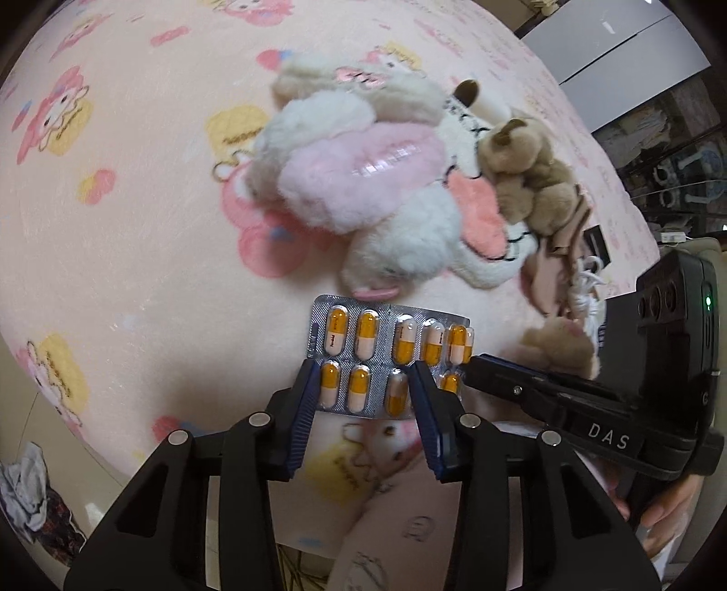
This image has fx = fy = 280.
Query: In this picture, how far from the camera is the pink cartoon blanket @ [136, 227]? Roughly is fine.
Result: approx. 10 centimeters
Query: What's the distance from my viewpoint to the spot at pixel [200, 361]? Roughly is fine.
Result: approx. 11 centimeters
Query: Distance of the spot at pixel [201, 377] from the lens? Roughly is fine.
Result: approx. 11 centimeters
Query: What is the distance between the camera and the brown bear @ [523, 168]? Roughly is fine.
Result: approx. 17 centimeters
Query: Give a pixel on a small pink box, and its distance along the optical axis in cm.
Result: not in view
